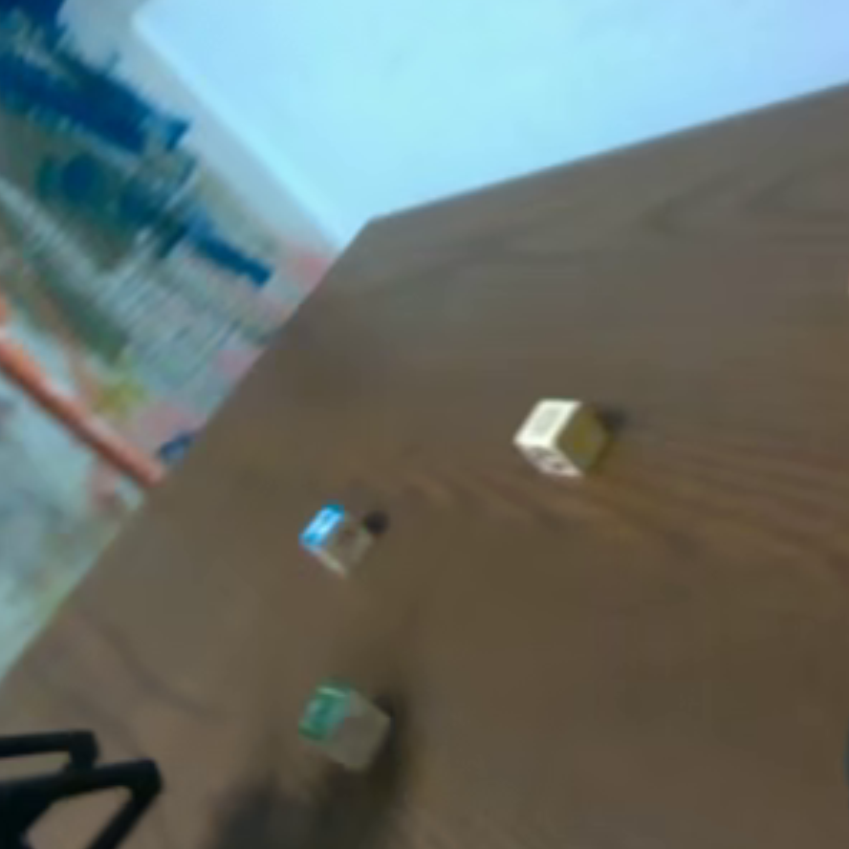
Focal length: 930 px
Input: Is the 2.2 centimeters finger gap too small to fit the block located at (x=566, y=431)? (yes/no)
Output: yes
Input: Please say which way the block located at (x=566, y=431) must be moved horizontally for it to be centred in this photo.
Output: left
